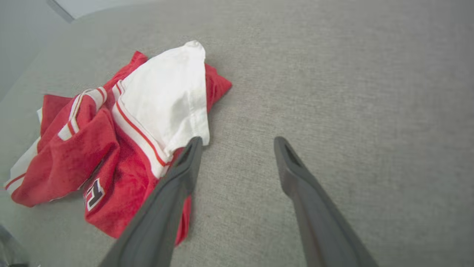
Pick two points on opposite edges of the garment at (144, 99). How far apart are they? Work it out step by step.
Actual size: about 24.3 cm
Edge pixels: (49, 200), (199, 43)
Apparent size = sqrt((199 - 49)^2 + (200 - 43)^2) = 217 px
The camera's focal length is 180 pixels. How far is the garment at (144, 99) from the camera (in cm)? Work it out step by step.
Distance = focal length * actual size / apparent size = 180 * 24.3 / 217 = 20.2 cm
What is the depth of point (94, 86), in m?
0.274
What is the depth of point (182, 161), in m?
0.090
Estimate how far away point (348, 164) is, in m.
0.145
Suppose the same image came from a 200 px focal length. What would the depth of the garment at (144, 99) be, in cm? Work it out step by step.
Distance = focal length * actual size / apparent size = 200 * 24.3 / 217 = 22.4 cm
